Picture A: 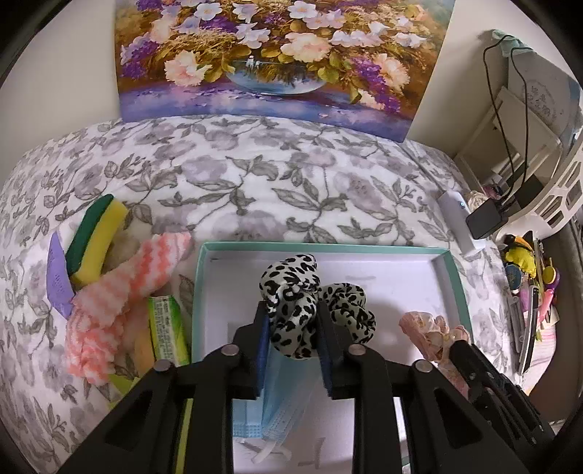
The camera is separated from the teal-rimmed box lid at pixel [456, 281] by 227 mm.
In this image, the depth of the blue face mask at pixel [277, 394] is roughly 143 mm.
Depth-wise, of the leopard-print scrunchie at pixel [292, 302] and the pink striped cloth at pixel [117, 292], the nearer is the leopard-print scrunchie.
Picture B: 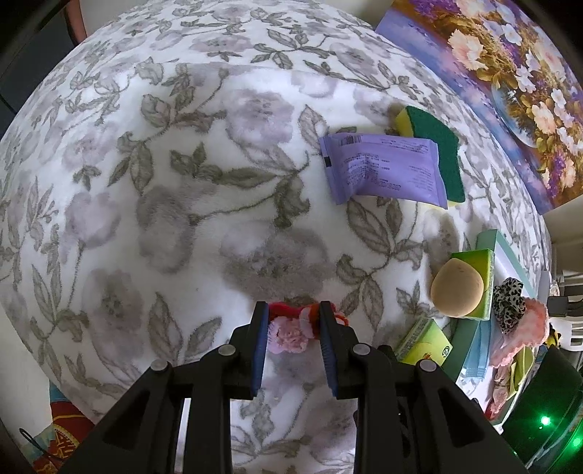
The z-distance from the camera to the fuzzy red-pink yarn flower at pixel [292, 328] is 119 mm.
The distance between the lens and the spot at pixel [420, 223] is 183 mm.
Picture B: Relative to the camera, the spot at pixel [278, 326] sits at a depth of 122 mm.
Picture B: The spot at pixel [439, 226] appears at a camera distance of 188 mm.
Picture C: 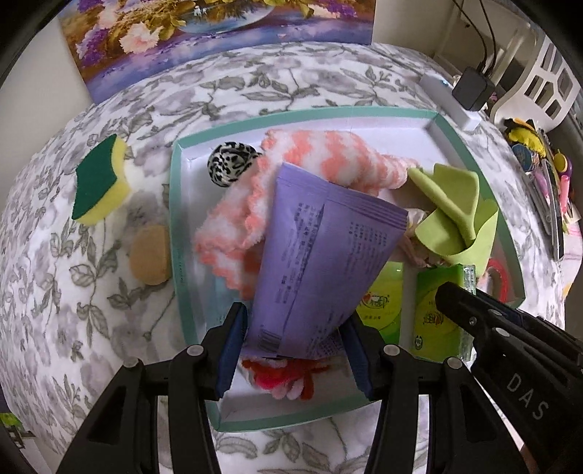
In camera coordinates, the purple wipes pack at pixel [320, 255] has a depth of 90 mm.
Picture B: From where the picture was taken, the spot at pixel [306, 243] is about 157 mm away.
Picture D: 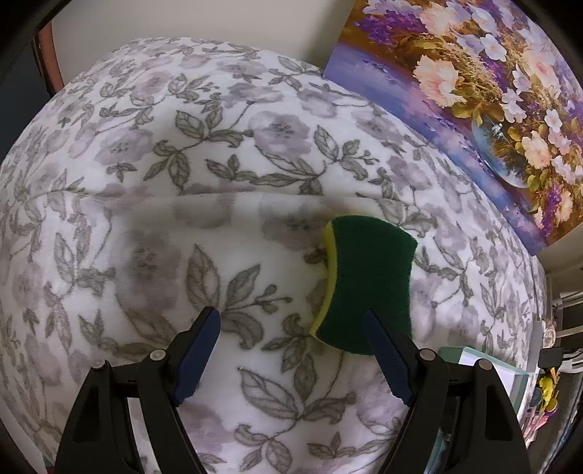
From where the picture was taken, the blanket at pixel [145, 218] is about 148 mm away.
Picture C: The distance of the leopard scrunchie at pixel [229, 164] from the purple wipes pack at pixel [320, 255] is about 85 mm.
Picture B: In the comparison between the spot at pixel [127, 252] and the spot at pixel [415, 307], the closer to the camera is the spot at pixel [127, 252].
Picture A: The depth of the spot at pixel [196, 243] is 220 mm.
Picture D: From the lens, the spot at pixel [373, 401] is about 148 mm away.
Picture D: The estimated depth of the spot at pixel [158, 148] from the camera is 174 mm.
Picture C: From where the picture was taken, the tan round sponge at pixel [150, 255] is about 149 mm away.
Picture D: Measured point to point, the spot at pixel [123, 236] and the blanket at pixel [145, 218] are 26 mm apart.
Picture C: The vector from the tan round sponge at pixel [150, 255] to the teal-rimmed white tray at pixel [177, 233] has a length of 31 mm.
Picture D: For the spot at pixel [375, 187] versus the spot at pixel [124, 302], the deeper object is the spot at pixel [375, 187].
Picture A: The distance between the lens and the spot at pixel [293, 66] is 280 mm.
